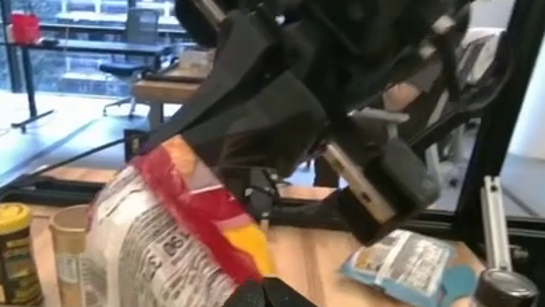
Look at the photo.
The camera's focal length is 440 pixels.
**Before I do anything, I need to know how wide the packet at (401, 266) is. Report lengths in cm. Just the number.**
10

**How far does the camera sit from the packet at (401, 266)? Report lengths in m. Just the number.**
0.52

